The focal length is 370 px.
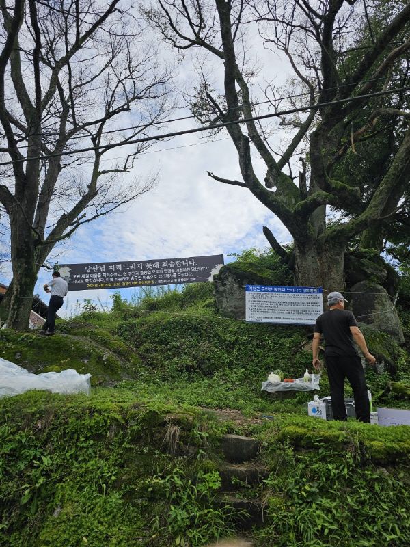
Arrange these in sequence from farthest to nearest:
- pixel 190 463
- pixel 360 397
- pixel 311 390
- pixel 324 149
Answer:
pixel 324 149, pixel 311 390, pixel 360 397, pixel 190 463

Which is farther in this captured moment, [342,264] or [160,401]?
[342,264]

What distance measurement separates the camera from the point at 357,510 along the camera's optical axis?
9.57ft

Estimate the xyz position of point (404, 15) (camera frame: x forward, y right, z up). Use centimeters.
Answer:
(817, 446, 577)

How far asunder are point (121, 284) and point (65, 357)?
618 centimetres

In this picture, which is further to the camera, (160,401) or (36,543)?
(160,401)

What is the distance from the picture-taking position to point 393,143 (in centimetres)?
1402

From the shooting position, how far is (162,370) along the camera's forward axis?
8.13 m

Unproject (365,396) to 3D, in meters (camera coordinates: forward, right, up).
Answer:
(4.39, 1.93, -1.48)

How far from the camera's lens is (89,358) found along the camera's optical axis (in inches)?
292

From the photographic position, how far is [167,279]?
44.2 feet

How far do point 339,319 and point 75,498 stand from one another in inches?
139

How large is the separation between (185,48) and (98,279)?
26.4 ft

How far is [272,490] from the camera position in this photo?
127 inches

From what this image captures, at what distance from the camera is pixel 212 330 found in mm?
9758

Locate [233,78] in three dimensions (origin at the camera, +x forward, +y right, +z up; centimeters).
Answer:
(914, 71, 489)

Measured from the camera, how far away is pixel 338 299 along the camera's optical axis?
4898mm

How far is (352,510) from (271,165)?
10060mm

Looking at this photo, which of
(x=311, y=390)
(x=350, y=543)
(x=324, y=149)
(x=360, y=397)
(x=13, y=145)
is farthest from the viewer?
(x=324, y=149)

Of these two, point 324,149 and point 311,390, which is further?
point 324,149

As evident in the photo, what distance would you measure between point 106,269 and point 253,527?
11419 mm

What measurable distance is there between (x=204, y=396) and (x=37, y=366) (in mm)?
3464

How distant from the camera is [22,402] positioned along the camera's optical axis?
13.9 feet
